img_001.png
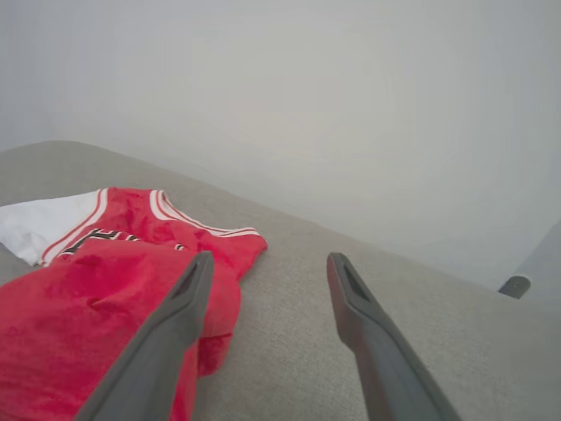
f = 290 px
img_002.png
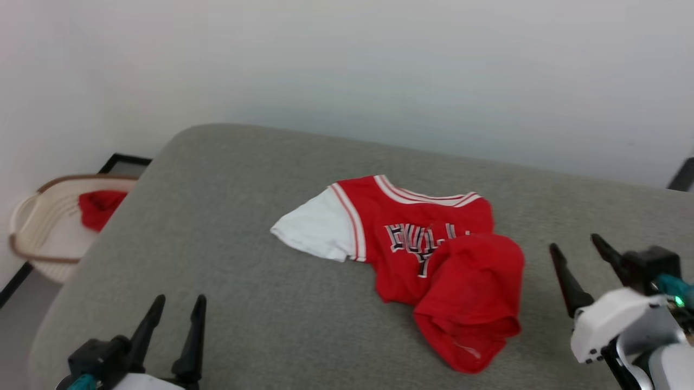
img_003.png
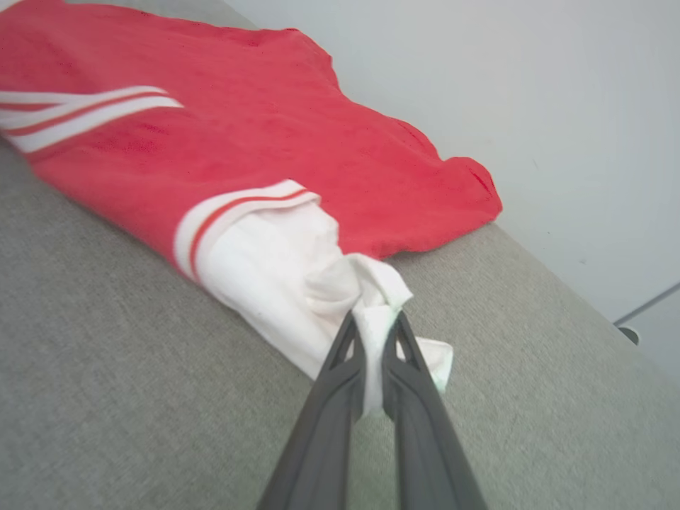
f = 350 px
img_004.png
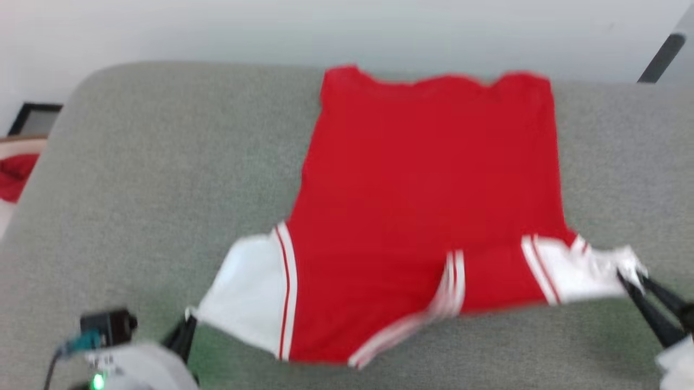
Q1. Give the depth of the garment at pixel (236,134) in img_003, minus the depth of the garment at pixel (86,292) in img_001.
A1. 12.0cm

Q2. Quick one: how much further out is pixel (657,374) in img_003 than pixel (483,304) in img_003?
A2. 4.7cm

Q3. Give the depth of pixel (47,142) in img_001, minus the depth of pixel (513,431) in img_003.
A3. 37.8cm

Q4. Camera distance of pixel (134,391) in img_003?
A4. 14.8cm

